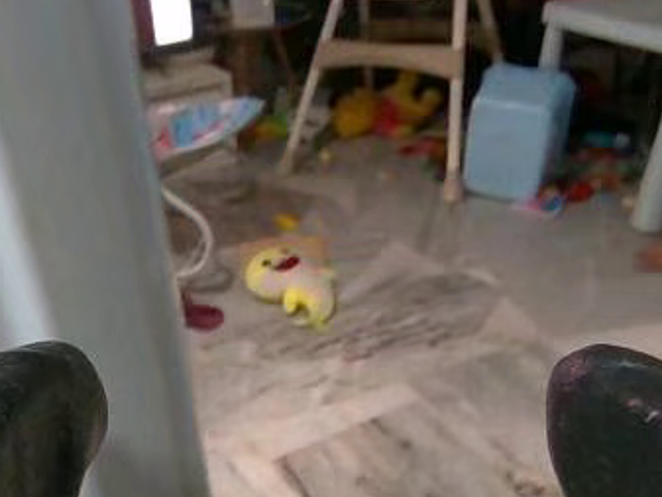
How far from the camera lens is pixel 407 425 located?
4.403 ft

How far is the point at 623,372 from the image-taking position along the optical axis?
88 millimetres

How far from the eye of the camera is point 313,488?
120.6cm

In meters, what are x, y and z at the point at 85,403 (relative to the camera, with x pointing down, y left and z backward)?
(0.019, 0.030, -0.095)

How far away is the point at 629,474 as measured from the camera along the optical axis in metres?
0.082

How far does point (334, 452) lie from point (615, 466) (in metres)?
1.235

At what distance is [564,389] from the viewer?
0.100 metres

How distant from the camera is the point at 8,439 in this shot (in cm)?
7.0

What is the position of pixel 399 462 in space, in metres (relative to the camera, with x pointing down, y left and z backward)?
(0.342, -0.109, -1.257)

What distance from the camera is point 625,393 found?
84 mm

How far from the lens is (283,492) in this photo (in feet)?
3.926

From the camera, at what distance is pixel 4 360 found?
0.269 feet

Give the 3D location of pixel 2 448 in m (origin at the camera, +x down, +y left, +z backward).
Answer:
(0.018, 0.029, -0.068)
